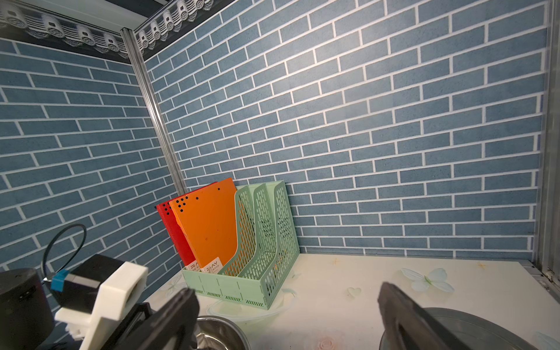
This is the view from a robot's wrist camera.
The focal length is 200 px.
Which one's nearer, the spot at pixel [206, 86] or the spot at pixel [503, 307]?
the spot at pixel [503, 307]

Distance of the spot at pixel [421, 121] from the lens (mm)?
about 509 mm

Please give distance of the spot at pixel [421, 121] from the spot at pixel [377, 136]. Answer in mm.
about 107 mm

Distance of the spot at pixel [353, 172] from the lens (mm)?
about 621 mm

How far does the spot at pixel [503, 307] sit from the spot at pixel [353, 172] (mm)?
about 422 mm

If you measured straight from the spot at pixel [312, 61] to the spot at pixel [386, 303] with a ruler, what would you get (mm)?
about 617 mm

What's the range from the camera to the spot at pixel [386, 303] (mm)?
about 87 mm

what depth is the spot at pixel [312, 61] at
Answer in mm.
about 574 mm

